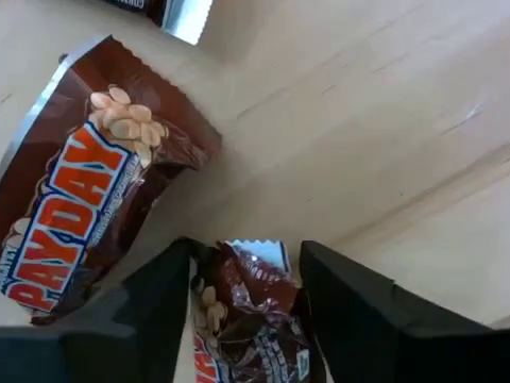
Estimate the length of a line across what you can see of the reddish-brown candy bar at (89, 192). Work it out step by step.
Real span ≈ 3.4 cm
Endpoints: (17, 136), (138, 230)
Span in pixels = √((138 - 17)² + (230 - 136)²) = 153 px
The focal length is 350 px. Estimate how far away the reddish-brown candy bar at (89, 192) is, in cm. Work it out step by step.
Distance from the camera = focal length · real span / span in pixels = 350 · 3.4 / 153 = 7.8 cm
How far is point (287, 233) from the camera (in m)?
0.11
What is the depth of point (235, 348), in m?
0.09
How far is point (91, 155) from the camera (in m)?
0.08
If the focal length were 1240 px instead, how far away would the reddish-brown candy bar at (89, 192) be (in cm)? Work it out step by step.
Distance from the camera = focal length · real span / span in pixels = 1240 · 3.4 / 153 = 27.6 cm
